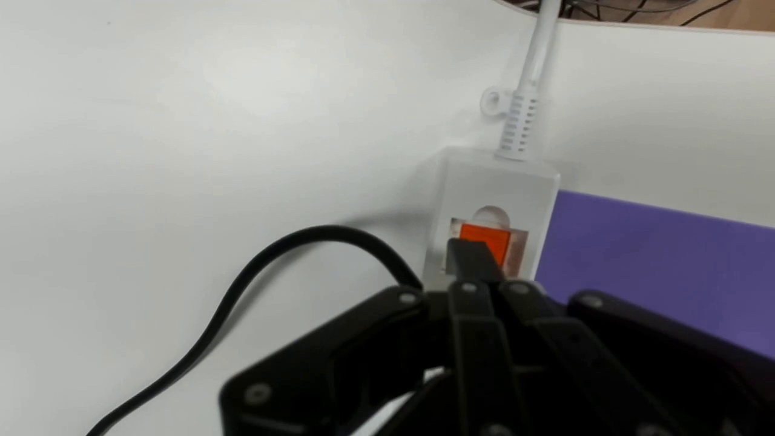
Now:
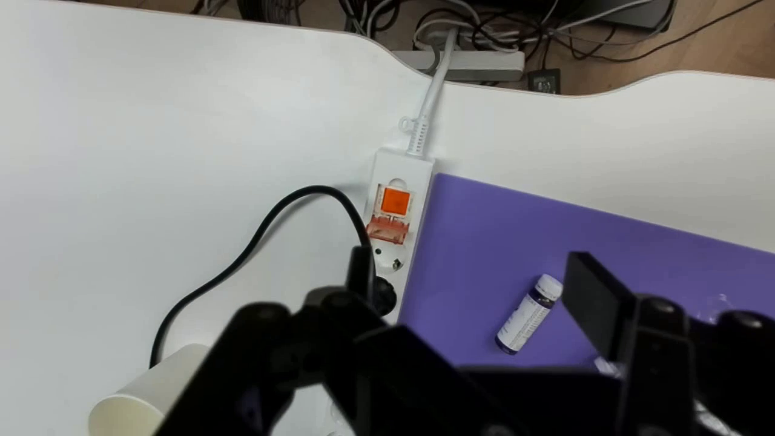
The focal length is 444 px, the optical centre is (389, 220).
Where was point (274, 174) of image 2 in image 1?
[245, 204]
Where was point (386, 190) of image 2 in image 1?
[465, 228]
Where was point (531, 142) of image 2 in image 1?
[721, 122]
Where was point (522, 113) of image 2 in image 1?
[707, 69]
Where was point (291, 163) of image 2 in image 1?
[275, 184]
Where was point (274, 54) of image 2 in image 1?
out of view
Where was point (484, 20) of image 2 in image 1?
out of view
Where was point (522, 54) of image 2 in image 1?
hidden
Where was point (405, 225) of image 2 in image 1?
hidden
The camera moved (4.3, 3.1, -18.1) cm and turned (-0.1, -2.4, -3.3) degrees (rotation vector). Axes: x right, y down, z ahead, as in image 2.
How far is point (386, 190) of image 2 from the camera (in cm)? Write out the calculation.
In image 1: (465, 228)
Lens distortion: small
With the camera's turn undone = (465, 228) rotated by (0.1, 2.4, 3.3) degrees = (484, 232)
Disparity in x = 484 - 386 = 98 px
Pixels from centre = 484 - 389 = 95 px
Depth = (focal length * move right - pixels from centre * move ahead) / disparity = (444 * 4.3 - 95 * (-18.1)) / 98 = (1909.2 - (-1719.5)) / 98 = 3628.7 / 98 = 37.0 cm
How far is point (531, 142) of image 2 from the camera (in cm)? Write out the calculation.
In image 1: (721, 122)
Lens distortion: small
With the camera's turn undone = (721, 122) rotated by (0.1, 2.4, 3.3) degrees = (756, 138)
Disparity in x = 756 - 531 = 225 px
Pixels from centre = 756 - 389 = 367 px
Depth = (focal length * move right - pixels from centre * move ahead) / disparity = (444 * 4.3 - 367 * (-18.1)) / 225 = (1909.2 - (-6642.7)) / 225 = 8551.9 / 225 = 38.0 cm
